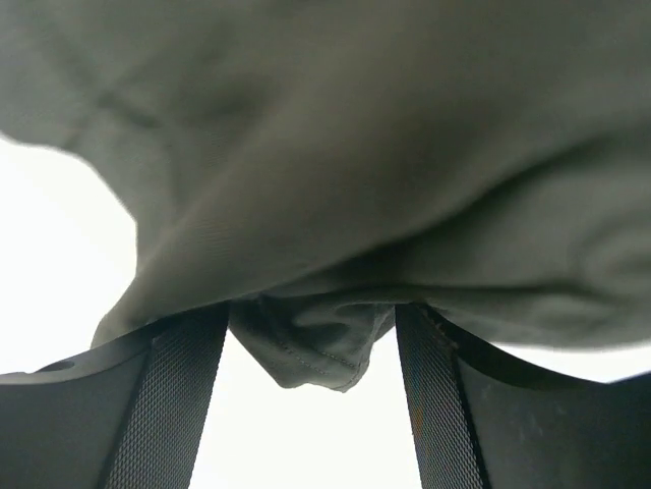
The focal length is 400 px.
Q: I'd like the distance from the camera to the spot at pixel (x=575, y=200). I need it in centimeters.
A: 11.8
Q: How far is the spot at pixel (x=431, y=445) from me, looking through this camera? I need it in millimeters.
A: 96
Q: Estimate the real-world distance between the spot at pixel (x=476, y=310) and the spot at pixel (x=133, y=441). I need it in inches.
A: 4.2
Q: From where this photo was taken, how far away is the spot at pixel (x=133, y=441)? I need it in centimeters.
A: 7.7
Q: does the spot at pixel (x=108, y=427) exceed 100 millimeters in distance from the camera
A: no
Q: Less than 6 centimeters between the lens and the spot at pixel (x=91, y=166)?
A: no
